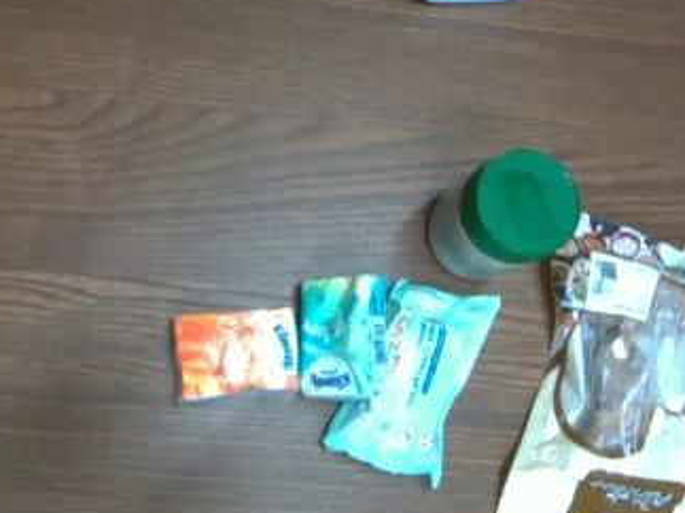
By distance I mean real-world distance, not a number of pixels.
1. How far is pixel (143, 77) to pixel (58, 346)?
about 18.9 cm
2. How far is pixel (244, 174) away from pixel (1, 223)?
about 16.0 cm
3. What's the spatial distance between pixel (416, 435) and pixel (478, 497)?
about 6.8 cm
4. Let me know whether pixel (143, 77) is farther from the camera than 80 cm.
nope
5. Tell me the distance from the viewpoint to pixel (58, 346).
about 41.5 cm
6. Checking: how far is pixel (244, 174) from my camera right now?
about 46.5 cm
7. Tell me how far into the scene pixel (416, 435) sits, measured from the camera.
about 43.2 cm
